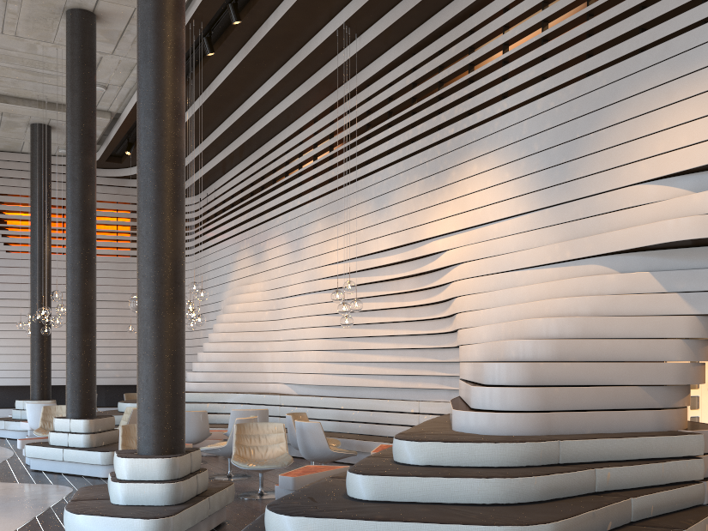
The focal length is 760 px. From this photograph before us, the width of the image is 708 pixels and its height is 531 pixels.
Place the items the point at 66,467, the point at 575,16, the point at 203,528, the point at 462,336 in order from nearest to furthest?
the point at 203,528 < the point at 575,16 < the point at 462,336 < the point at 66,467

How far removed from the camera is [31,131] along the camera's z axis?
49.5 feet

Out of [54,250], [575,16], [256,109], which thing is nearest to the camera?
[575,16]

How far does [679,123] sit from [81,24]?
7.73m

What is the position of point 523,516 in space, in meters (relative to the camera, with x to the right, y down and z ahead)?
(0.97, 1.43, 4.18)

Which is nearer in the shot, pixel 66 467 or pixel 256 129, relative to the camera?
pixel 66 467

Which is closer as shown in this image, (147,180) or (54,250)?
(147,180)

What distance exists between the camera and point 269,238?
13512 mm

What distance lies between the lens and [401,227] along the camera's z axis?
31.1 feet

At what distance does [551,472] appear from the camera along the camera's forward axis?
469cm

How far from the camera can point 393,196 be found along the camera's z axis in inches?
381

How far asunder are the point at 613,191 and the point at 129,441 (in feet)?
18.0

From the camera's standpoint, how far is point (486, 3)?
837 centimetres

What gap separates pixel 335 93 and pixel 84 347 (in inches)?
199

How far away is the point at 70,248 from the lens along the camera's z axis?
9965 millimetres

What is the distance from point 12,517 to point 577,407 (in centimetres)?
515

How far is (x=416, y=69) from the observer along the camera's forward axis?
967 centimetres

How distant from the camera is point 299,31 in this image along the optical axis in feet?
34.1

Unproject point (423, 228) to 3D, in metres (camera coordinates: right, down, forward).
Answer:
(0.82, -0.43, 9.01)

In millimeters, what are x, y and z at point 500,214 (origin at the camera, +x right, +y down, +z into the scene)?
(1482, -504, 7730)

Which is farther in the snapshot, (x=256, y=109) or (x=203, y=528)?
(x=256, y=109)

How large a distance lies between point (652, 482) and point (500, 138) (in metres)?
3.92

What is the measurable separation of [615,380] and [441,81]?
4659 mm
